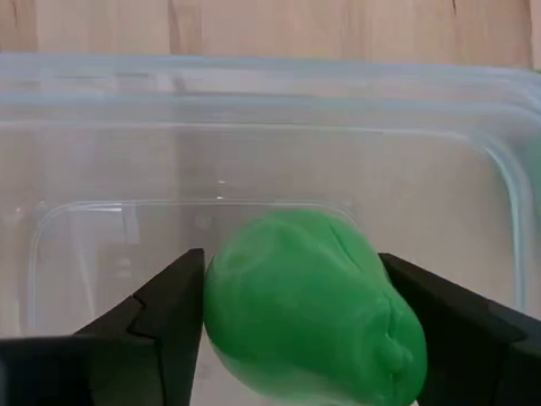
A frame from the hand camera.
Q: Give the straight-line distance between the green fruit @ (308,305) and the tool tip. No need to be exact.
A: About 0.03 m.
